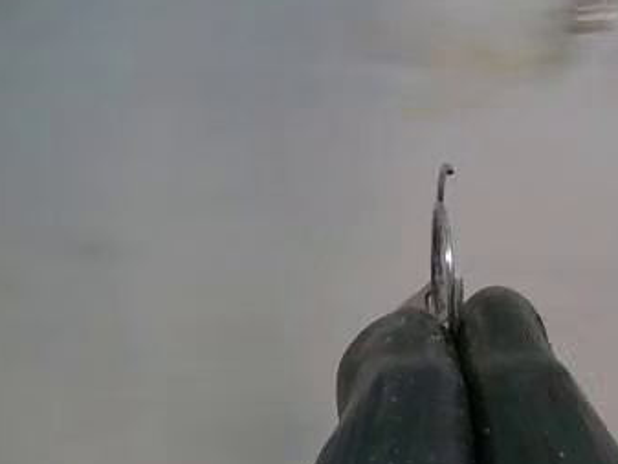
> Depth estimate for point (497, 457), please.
6 cm
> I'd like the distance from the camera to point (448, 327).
9 cm
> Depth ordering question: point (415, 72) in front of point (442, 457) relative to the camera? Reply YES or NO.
NO
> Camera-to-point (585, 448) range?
6 cm
